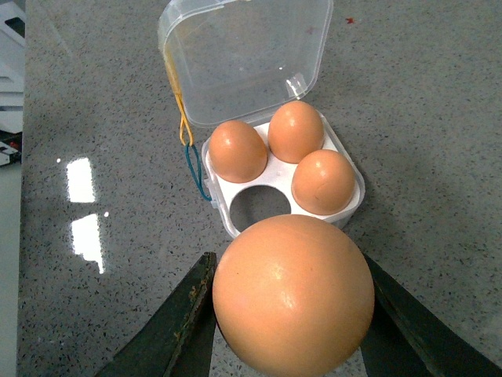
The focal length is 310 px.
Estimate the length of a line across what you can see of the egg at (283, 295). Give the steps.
Actual span ≈ 4.0 cm
Edges: (212, 295), (374, 295)
Span in the image = 374 - 212 = 162 px
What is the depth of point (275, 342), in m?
0.07
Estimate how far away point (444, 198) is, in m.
0.24
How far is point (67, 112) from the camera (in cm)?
31.8
